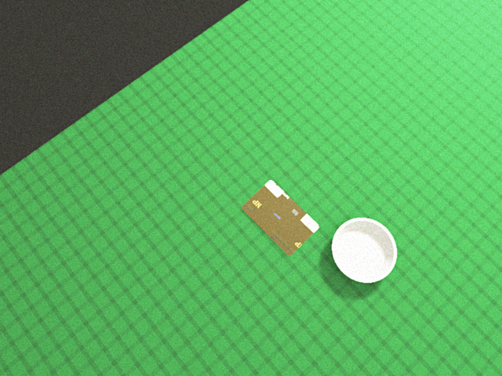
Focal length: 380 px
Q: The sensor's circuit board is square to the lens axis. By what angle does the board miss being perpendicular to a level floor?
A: 73 degrees
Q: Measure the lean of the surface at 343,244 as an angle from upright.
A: 90 degrees
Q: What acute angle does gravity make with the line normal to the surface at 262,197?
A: 0 degrees
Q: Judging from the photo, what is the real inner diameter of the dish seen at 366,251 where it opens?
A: 7 centimetres
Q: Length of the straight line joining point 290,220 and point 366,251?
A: 10 centimetres
